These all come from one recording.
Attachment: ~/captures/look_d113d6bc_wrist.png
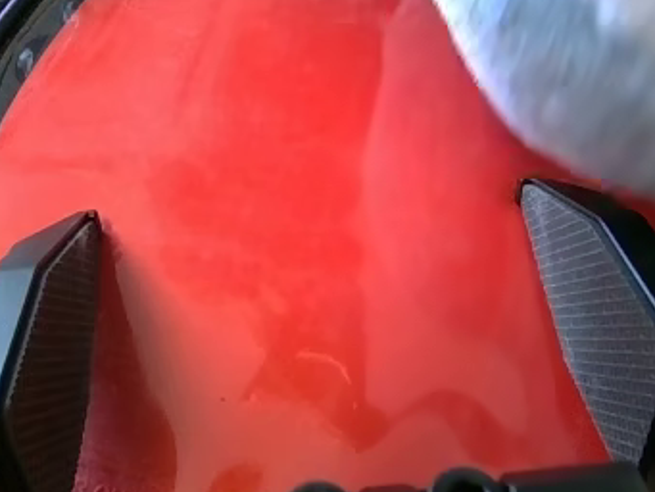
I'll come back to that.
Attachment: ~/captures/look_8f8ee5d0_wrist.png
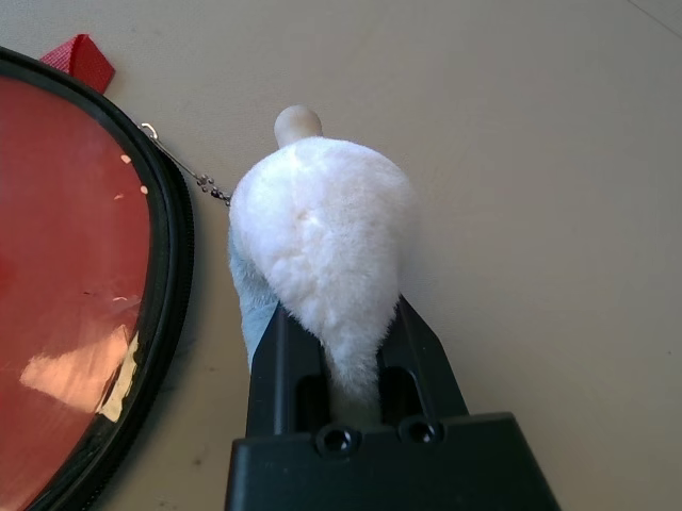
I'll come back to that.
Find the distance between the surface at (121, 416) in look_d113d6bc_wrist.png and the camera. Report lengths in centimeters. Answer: 11.7 centimeters
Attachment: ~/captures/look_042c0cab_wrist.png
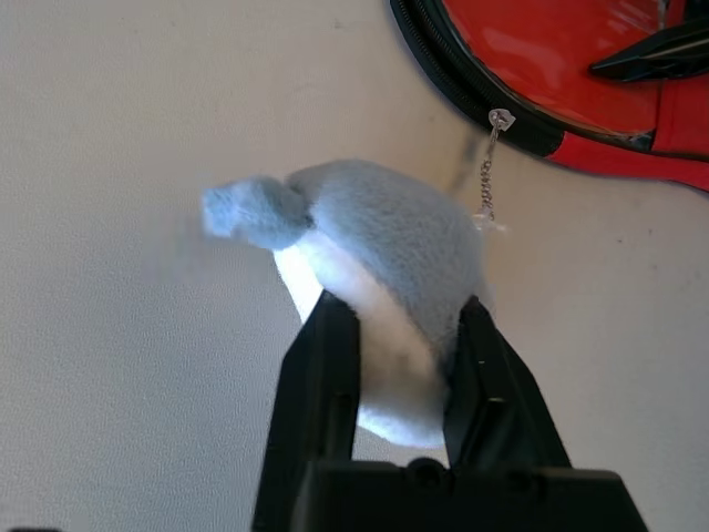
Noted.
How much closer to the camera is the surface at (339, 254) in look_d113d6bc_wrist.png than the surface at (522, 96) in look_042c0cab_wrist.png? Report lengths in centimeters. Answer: 7.5 centimeters
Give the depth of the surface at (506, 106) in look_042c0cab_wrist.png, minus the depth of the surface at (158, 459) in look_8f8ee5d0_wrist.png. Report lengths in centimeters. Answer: 4.1 centimeters
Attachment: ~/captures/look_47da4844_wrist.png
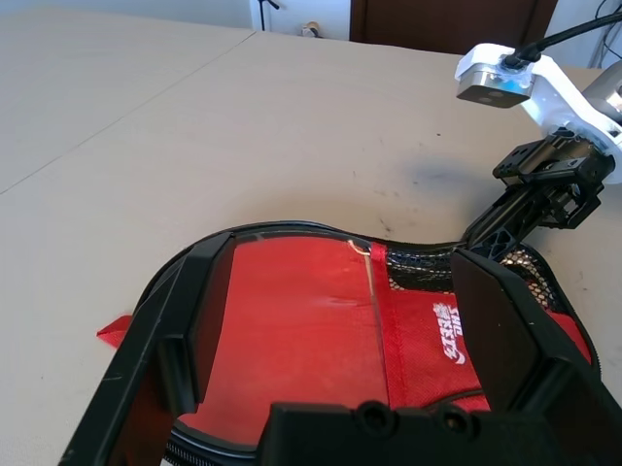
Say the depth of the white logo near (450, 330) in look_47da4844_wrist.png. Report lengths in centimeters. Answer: 22.6 centimeters
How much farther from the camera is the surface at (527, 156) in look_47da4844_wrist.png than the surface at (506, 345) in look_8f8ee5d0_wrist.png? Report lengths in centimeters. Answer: 5.7 centimeters
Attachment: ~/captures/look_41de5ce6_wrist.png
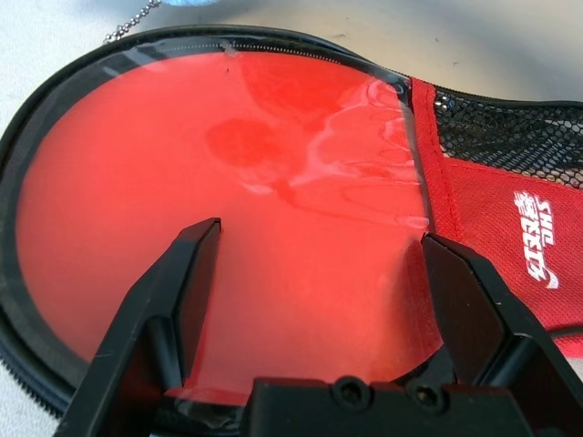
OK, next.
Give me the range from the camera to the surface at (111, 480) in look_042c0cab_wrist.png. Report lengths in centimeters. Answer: 15.2 centimeters
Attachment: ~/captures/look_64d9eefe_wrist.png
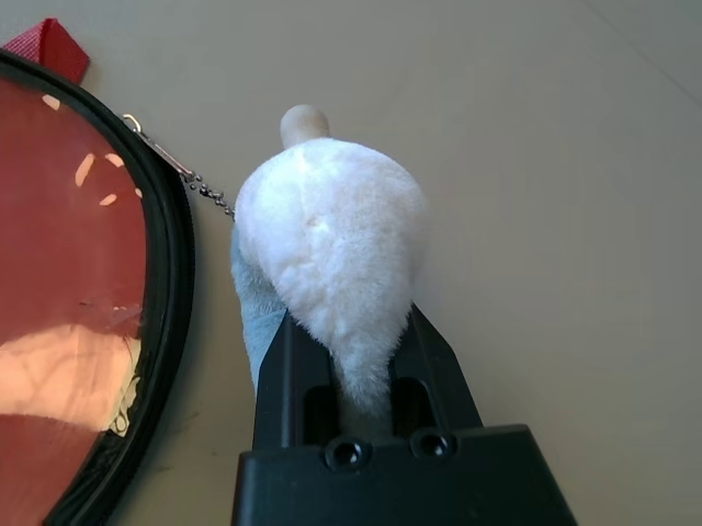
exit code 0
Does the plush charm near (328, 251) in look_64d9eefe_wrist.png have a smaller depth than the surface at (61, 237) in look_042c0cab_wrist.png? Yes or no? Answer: yes
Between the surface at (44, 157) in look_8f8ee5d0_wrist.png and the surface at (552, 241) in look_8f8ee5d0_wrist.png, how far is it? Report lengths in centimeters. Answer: 23.9 centimeters
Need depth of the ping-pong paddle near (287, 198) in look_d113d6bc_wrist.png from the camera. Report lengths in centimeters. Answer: 12.9 centimeters
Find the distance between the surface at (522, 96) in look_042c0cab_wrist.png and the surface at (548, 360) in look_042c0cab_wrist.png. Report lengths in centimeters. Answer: 12.0 centimeters
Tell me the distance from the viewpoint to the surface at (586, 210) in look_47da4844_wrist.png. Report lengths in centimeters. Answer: 24.9 centimeters
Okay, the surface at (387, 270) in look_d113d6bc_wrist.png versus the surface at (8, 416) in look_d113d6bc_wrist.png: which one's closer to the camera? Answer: the surface at (8, 416) in look_d113d6bc_wrist.png
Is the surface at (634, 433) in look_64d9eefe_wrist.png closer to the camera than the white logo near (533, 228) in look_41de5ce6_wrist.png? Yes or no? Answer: no
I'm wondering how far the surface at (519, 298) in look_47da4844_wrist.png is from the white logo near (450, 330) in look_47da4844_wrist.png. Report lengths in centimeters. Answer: 14.3 centimeters
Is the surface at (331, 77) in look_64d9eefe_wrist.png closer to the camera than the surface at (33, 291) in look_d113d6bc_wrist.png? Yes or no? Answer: no
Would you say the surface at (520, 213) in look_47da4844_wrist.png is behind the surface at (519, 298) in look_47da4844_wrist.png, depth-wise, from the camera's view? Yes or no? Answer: yes
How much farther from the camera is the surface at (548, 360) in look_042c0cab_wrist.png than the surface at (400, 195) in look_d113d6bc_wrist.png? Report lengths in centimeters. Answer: 5.8 centimeters
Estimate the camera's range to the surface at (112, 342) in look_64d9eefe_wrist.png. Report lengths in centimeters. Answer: 15.2 centimeters
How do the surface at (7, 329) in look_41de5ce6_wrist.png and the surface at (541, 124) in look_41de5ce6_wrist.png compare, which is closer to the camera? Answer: the surface at (7, 329) in look_41de5ce6_wrist.png
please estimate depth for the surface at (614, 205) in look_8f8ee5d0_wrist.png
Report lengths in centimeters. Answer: 23.4 centimeters
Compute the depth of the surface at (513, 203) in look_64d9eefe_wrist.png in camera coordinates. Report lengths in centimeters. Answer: 22.9 centimeters
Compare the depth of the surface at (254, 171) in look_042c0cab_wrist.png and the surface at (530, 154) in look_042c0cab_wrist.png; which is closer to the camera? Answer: the surface at (254, 171) in look_042c0cab_wrist.png
